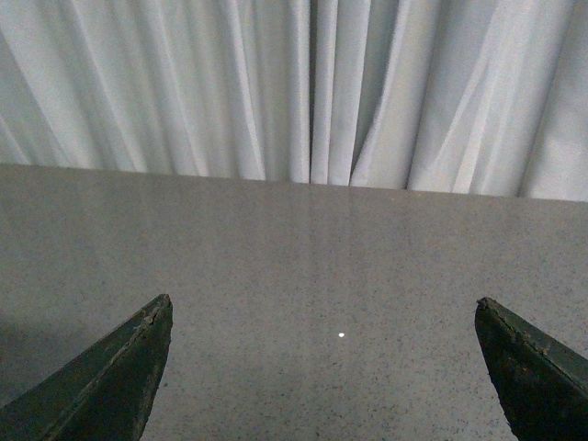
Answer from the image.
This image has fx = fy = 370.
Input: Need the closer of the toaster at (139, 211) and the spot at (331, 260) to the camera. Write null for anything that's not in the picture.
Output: null
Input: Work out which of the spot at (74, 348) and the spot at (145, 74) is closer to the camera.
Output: spot at (74, 348)
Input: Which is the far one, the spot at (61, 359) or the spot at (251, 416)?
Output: spot at (61, 359)
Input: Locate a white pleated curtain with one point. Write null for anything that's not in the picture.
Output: (303, 83)
